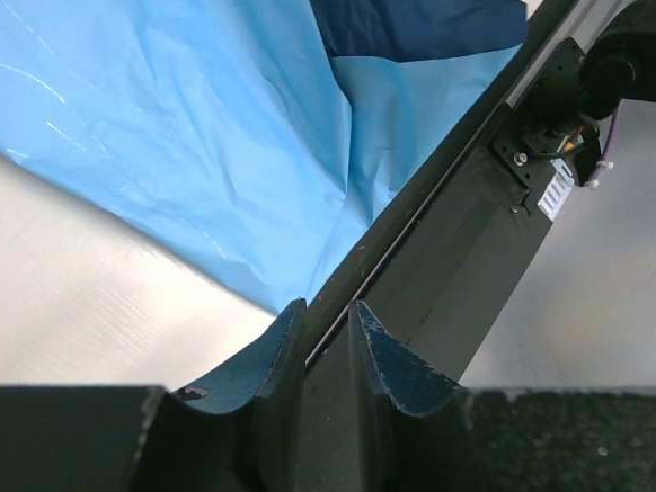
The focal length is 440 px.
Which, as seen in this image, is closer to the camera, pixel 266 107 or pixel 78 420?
pixel 78 420

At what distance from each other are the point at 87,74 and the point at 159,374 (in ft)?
0.69

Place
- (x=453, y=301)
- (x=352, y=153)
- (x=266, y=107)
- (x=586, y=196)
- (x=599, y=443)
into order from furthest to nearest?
(x=586, y=196)
(x=453, y=301)
(x=352, y=153)
(x=266, y=107)
(x=599, y=443)

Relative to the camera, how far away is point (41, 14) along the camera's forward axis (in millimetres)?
271

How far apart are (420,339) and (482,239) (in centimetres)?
12.4

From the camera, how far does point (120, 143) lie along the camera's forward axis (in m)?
0.30

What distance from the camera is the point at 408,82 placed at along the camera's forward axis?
14.92 inches

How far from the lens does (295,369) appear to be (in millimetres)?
106

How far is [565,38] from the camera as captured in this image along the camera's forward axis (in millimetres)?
529

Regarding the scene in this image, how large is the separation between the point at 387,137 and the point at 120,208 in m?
0.22

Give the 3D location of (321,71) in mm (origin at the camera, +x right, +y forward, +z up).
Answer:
(-5, 355, 139)

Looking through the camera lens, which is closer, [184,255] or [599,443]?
[599,443]

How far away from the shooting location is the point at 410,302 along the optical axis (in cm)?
40.8

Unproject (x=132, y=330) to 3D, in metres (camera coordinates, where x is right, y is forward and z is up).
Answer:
(-0.140, 0.316, -0.061)

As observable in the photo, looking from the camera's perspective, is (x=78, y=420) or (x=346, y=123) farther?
(x=346, y=123)

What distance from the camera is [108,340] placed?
1.015 ft

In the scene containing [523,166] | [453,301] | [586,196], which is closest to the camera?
[453,301]

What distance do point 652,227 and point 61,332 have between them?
2.160ft

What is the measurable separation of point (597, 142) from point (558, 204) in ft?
0.36

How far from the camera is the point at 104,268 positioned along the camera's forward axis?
12.32 inches

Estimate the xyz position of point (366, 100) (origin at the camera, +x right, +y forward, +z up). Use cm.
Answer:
(3.3, 38.0, 12.4)

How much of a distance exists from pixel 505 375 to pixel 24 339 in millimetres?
416

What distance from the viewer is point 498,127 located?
470 mm
